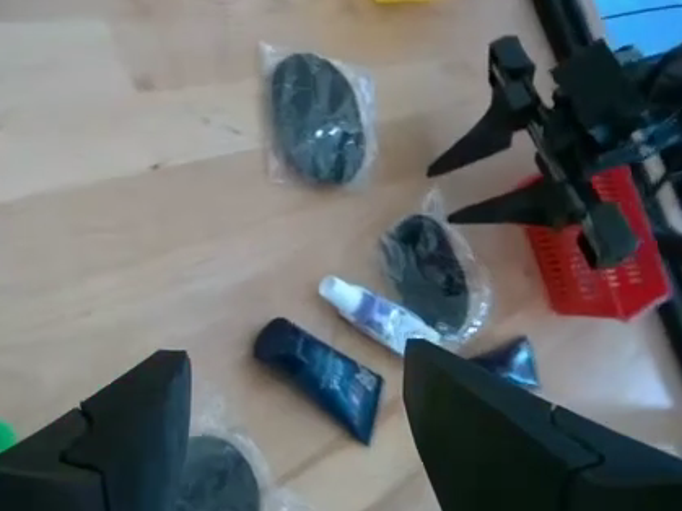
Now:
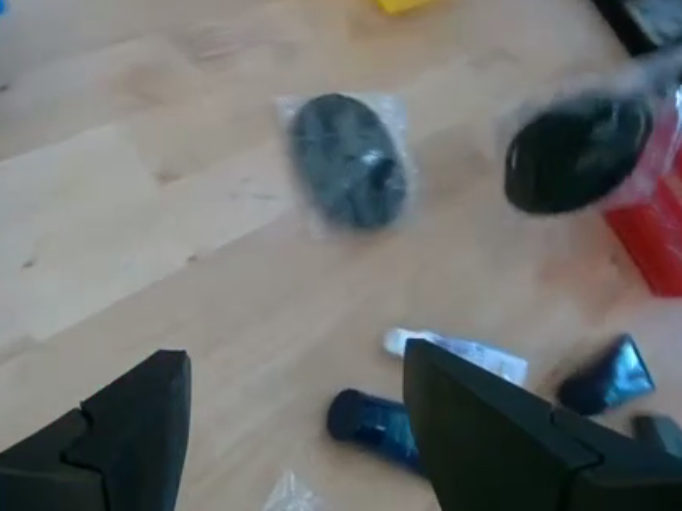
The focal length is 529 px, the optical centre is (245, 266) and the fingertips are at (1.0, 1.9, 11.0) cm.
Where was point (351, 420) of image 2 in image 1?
[276, 345]
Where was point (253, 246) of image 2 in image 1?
[214, 171]
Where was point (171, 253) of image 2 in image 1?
[135, 156]
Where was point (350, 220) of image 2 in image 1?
[309, 173]
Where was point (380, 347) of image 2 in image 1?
[314, 290]
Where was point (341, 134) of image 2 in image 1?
[317, 91]
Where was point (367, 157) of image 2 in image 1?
[334, 120]
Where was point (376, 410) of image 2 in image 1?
[299, 340]
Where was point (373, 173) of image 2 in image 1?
[337, 137]
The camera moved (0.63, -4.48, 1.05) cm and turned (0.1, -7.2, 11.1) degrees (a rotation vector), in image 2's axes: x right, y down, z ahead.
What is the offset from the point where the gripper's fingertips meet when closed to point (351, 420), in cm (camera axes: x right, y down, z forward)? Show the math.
Same point in image 1: (276, 345)
Lens distortion: small
Without the rotation = (276, 345) rotated by (-0.1, 7.2, -11.1) degrees = (358, 333)
Parallax in y = 333 - 420 = -87 px
Pixels from centre = 333 - 266 = 67 px
Depth = (focal length * move down - pixels from centre * move ahead) / parallax = (529 * (-4.48) - 67 * 1.05) / (-87) = (-2369.92 - 70.35) / (-87) = -2440.27 / (-87) = 28.0 cm
Right of the camera = (x - centre x) * depth / focal length = (351 - 245) * 28.0 / 529 = 5.6 cm
Down from the camera = (y - centre y) * depth / focal length = (420 - 266) * 28.0 / 529 = 8.2 cm
Offset = (right, down, depth) - fingertips = (5.6, 8.2, 28.0) - (1.0, 1.9, 11.0) = (4.6, 6.3, 17.0) cm
Would closing now pinch that exact spot? no
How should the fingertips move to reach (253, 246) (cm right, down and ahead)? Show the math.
Same point in image 1: (214, 171)
Lens distortion: small
Without the rotation = (214, 171) rotated by (-0.1, 7.2, -11.1) degrees = (263, 173)
Parallax in y = 173 - 246 = -73 px
Pixels from centre = 173 - 266 = -93 px
Depth = (focal length * move down - pixels from centre * move ahead) / parallax = (529 * (-4.48) - (-93) * 1.05) / (-73) = (-2369.92 - (-97.65)) / (-73) = -2272.27 / (-73) = 31.1 cm
Right of the camera = (x - centre x) * depth / focal length = (253 - 245) * 31.1 / 529 = 0.5 cm
Down from the camera = (y - centre y) * depth / focal length = (246 - 266) * 31.1 / 529 = -1.2 cm
Offset = (right, down, depth) - fingertips = (0.5, -1.2, 31.1) - (1.0, 1.9, 11.0) = (-0.5, -3.1, 20.1) cm
Would closing now pinch that exact spot? no
